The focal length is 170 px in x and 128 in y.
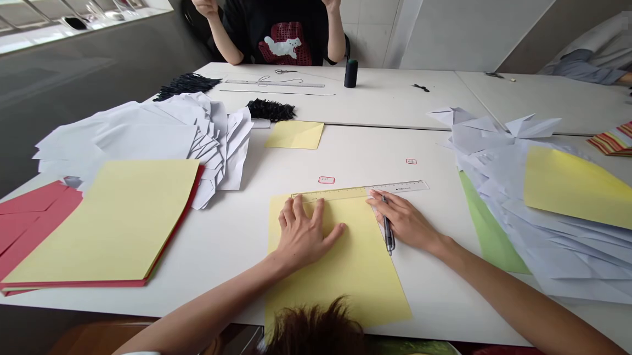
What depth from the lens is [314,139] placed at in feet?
1.662

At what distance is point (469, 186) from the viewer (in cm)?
36.1

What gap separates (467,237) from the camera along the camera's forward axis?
0.966 ft

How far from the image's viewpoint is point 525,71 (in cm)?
134.8

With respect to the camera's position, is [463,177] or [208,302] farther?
[463,177]

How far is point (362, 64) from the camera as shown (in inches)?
56.89

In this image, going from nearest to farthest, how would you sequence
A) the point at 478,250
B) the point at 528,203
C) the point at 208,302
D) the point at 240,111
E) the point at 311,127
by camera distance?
the point at 208,302, the point at 478,250, the point at 528,203, the point at 240,111, the point at 311,127

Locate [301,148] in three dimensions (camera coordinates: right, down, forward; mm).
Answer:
(-37, -103, 487)

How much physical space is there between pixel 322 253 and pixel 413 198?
0.812 ft

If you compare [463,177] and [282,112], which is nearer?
[463,177]

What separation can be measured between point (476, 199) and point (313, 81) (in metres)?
0.812

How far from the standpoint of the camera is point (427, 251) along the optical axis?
0.859ft

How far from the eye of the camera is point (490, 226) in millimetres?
303

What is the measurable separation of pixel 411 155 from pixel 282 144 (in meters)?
0.355

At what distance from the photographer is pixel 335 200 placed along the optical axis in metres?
0.369

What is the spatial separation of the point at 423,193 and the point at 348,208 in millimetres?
183

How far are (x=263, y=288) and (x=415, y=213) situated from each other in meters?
0.287

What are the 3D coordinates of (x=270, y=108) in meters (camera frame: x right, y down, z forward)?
(-0.139, -0.287, 0.582)

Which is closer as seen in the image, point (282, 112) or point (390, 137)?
point (390, 137)

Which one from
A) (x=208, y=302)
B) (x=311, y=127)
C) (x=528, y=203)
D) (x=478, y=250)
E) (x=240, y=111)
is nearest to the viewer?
(x=208, y=302)

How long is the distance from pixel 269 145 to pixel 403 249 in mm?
457

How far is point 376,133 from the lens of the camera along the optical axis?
20.19 inches

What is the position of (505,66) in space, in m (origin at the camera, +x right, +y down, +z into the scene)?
(1.625, -1.262, 1.348)
